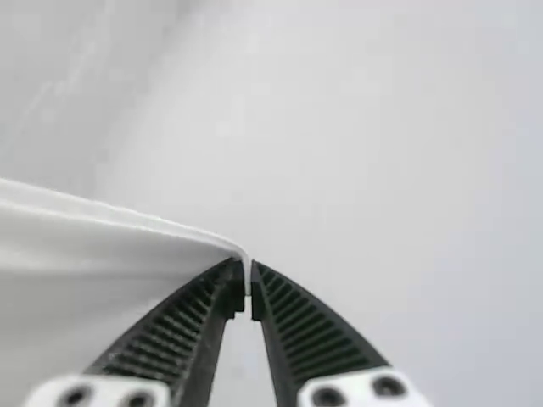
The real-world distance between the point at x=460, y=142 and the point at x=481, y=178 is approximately 3.8 centimetres.
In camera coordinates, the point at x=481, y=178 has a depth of 33.8 centimetres.
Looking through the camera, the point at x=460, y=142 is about 35.1 centimetres away.
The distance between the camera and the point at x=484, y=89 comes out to 35.2 centimetres.
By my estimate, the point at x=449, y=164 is 35.0 centimetres from the camera.
